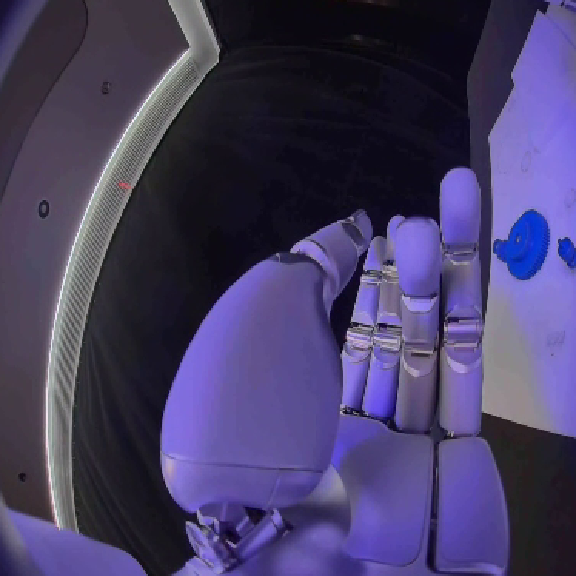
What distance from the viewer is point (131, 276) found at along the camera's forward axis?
2.992ft

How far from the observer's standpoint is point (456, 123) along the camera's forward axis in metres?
0.58

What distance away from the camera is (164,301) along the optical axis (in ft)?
2.67

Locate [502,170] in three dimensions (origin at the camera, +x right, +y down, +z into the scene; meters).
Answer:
(0.297, -0.140, 0.179)

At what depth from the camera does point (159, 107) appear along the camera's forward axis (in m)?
1.03

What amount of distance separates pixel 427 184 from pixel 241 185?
0.70m

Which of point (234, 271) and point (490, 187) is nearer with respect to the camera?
point (490, 187)

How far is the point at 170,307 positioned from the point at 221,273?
0.26 m

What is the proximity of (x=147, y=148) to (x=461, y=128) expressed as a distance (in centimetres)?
165.3

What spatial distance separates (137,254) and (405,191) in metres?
1.20

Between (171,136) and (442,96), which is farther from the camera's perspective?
(171,136)

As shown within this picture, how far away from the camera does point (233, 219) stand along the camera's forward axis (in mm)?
779

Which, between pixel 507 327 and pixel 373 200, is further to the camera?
pixel 373 200

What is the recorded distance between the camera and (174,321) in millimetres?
780

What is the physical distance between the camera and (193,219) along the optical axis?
2.773 ft

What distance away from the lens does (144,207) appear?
0.99m

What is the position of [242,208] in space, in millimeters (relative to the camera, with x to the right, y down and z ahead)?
(-175, -237, 777)
